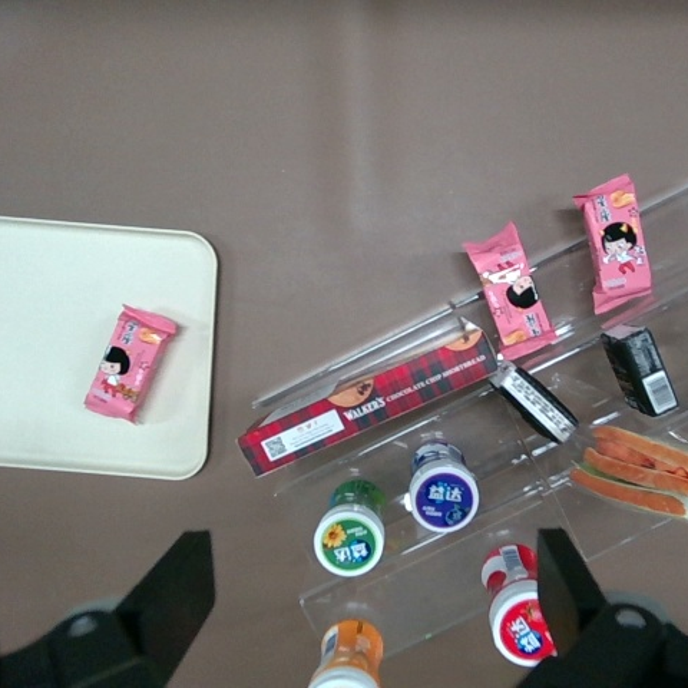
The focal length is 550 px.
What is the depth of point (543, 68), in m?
0.569
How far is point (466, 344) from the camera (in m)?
0.478
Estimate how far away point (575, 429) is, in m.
0.454
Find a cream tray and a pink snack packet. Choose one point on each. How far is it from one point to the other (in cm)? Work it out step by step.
Cream tray: at (23, 346), depth ≈ 58.9 cm
Pink snack packet: at (131, 363), depth ≈ 55.7 cm
Offset in the image plane ≈ 13.5 cm
Depth offset = 58.9 − 55.7 = 3.2 cm
Distance = √(offset in the image plane² + depth offset²) = √(13.5² + 3.2²) = 13.9 cm
